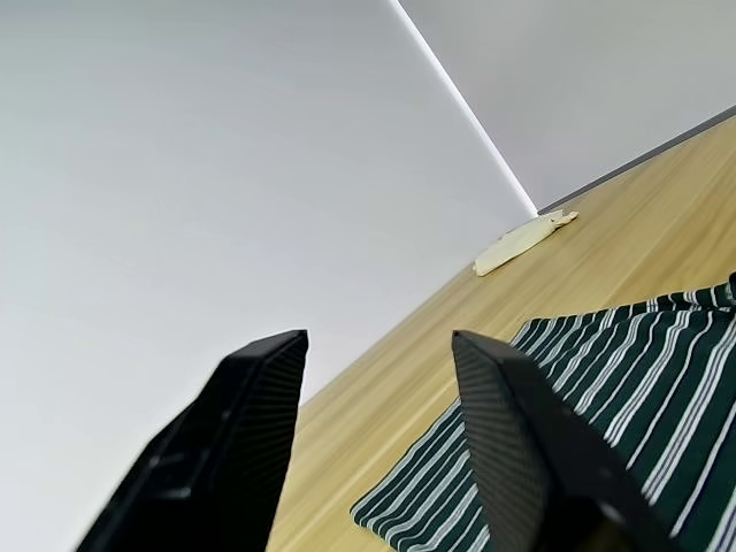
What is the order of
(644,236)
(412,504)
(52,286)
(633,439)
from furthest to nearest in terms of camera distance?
(52,286) → (644,236) → (412,504) → (633,439)

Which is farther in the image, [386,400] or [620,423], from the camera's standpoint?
[386,400]

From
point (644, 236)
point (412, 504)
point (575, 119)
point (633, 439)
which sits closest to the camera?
point (633, 439)

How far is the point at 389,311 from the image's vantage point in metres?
0.81

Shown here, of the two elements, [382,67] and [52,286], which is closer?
[52,286]

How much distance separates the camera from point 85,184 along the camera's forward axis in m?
0.62

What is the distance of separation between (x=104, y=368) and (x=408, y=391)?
0.51m

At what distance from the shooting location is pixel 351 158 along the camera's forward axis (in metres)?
0.82

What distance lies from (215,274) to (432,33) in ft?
2.77

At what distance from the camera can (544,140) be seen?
0.90 metres

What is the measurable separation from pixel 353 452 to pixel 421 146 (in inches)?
30.04

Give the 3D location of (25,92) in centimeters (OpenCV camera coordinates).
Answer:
(-60.9, -36.4, 59.3)

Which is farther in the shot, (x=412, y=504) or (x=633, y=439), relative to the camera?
(x=412, y=504)

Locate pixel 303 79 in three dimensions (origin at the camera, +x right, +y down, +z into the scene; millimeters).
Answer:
(-161, -503, 796)

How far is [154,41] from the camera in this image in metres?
0.69

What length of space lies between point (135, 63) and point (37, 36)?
0.16 metres

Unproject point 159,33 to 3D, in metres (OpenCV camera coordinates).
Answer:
(-0.434, -0.539, 0.699)

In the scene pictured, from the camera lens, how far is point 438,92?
3.075 ft

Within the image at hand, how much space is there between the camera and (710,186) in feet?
1.38

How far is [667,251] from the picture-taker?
362 mm

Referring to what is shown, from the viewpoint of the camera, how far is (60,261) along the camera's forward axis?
58.4cm

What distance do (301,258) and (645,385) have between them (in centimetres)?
62.8

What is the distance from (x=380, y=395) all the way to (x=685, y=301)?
1.294 feet
